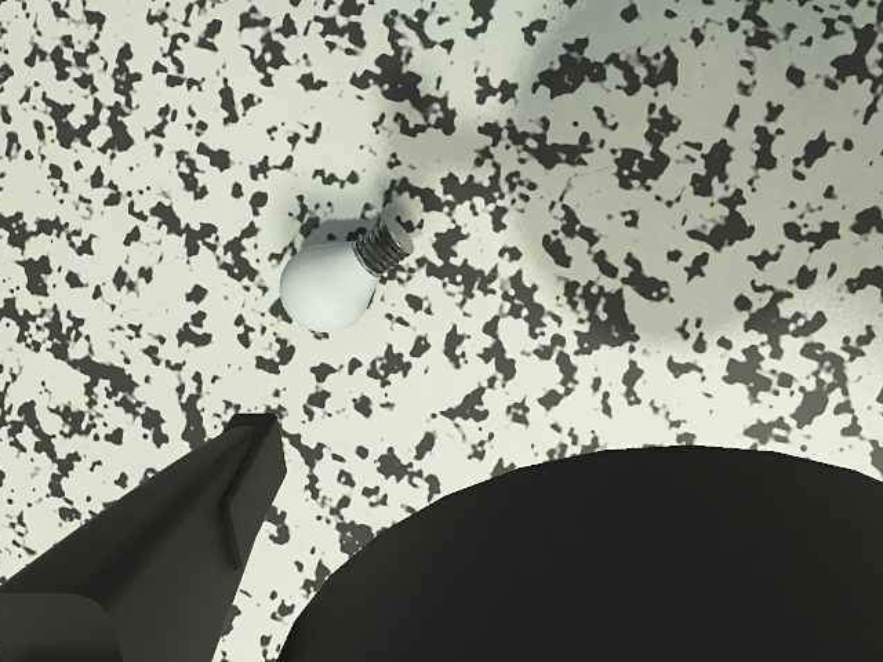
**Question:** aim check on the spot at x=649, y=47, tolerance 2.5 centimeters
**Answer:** no

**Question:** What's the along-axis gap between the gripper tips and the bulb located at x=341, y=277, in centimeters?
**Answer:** About 9.5 centimeters along the axis.

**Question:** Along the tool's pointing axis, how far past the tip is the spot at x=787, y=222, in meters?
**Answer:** 0.099 meters.

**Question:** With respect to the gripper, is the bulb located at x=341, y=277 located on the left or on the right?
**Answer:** Left, I think.

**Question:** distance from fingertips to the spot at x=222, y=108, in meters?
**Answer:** I estimate 0.179 meters.

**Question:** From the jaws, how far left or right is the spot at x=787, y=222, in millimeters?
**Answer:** Looks like 48 millimeters right.

